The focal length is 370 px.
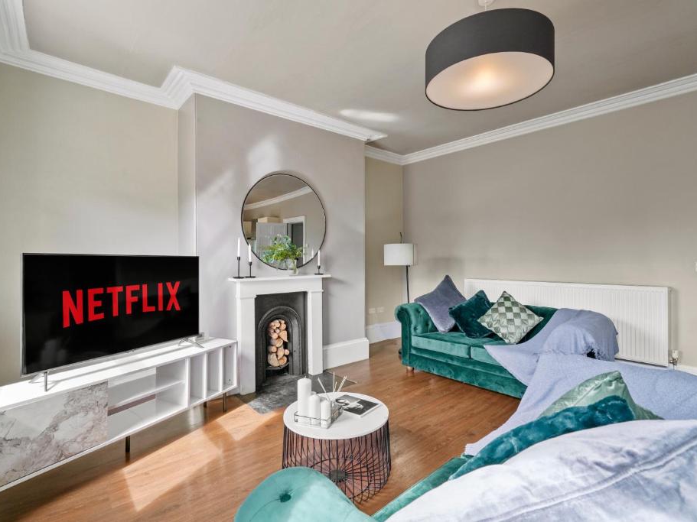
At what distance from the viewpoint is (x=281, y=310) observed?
12.2 feet

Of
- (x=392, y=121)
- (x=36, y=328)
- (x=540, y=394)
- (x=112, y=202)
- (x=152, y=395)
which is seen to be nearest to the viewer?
(x=540, y=394)

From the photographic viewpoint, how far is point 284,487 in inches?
44.6

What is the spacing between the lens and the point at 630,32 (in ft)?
8.39

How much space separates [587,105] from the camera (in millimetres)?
3783

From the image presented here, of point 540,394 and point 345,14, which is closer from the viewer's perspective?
point 540,394

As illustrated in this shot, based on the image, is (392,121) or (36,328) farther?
(392,121)

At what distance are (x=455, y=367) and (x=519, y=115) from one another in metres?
2.88

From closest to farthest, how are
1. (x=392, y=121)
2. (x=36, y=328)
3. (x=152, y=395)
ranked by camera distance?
(x=36, y=328)
(x=152, y=395)
(x=392, y=121)

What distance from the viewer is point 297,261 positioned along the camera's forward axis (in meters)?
3.94

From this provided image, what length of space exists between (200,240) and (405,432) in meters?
2.31

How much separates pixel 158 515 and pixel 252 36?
2989 millimetres

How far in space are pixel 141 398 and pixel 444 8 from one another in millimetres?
3260

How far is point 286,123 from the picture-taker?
3.87 meters

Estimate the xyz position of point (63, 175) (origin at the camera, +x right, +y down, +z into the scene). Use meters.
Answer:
(-2.33, -0.70, 3.10)

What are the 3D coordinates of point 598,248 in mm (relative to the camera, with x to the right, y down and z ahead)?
(2673, -130, 3808)

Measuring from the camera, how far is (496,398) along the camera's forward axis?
123 inches

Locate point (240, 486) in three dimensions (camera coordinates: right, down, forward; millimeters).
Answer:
(-584, 1229, 2021)

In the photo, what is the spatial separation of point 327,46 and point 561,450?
2980mm

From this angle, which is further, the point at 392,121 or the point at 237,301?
the point at 392,121

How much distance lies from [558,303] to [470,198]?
1.76 meters

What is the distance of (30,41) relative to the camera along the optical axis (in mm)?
2775

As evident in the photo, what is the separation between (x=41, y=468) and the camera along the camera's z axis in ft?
6.35
